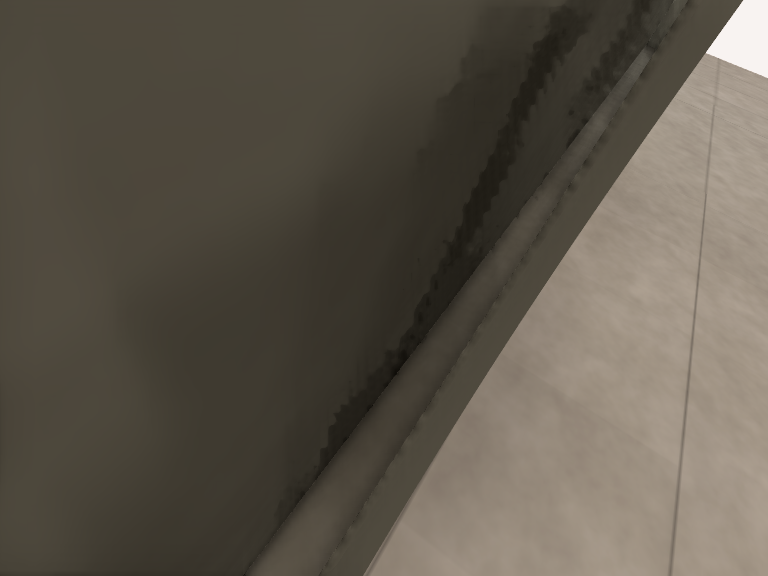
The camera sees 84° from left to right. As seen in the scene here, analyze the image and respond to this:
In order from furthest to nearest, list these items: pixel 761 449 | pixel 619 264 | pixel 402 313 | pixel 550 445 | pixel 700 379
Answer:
pixel 619 264 > pixel 700 379 > pixel 761 449 > pixel 550 445 > pixel 402 313

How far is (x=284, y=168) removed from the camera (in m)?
0.209

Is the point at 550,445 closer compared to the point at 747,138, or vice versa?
the point at 550,445

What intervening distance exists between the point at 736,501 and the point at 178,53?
1617 millimetres

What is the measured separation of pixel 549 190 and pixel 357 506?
173.7 centimetres

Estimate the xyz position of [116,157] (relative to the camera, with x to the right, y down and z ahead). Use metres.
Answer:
(-0.082, -0.040, 0.131)

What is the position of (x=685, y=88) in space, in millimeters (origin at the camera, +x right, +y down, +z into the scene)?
(2776, -1837, 3921)

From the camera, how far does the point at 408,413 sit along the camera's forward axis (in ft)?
3.721

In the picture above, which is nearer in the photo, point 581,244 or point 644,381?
point 644,381

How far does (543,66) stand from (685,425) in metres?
1.243

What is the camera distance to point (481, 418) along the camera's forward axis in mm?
1173

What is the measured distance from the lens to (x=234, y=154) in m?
0.174

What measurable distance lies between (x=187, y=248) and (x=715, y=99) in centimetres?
514.6

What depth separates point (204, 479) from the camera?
0.352 meters

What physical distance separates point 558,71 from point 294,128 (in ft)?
2.322

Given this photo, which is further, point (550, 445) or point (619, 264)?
point (619, 264)

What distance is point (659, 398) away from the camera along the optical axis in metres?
1.364

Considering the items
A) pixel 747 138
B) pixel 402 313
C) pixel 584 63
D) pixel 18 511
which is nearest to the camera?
pixel 18 511

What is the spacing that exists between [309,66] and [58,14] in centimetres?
10.0

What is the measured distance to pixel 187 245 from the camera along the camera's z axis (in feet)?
0.591

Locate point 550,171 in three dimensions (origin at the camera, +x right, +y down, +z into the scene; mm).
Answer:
(874, -612, 2235)

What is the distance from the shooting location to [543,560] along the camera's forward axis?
967mm

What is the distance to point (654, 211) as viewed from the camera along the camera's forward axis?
86.51 inches
